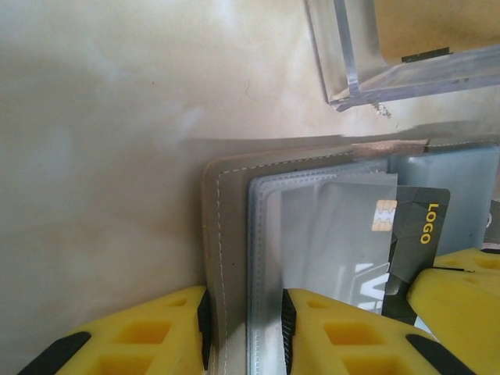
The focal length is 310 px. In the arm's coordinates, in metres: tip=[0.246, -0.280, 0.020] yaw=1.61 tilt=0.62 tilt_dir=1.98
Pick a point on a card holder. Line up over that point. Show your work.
Card holder: pixel (226, 234)
Spot straight below the gripper: (247, 302)
Gap right in the picture ≈ -0.008 m
Gap up in the picture ≈ 0.024 m
Picture right, in the arm's axes = (cos(yaw), sin(yaw)) = (cos(1.61), sin(1.61)) = (-0.039, 0.999)
Picture up, in the arm's axes = (-sin(yaw), cos(yaw)) = (-0.999, -0.039)
Move = gap right * picture right + gap up * picture up = -0.008 * (-0.039, 0.999) + 0.024 * (-0.999, -0.039) = (-0.024, -0.009) m
Goal = tip + move = (0.246, -0.280) + (-0.024, -0.009) = (0.222, -0.289) m
Length of the move = sqrt((-0.024)^2 + (-0.009)^2) = 0.026 m
Lined up already (within 0.02 m)? 0.026 >= 0.02, so no
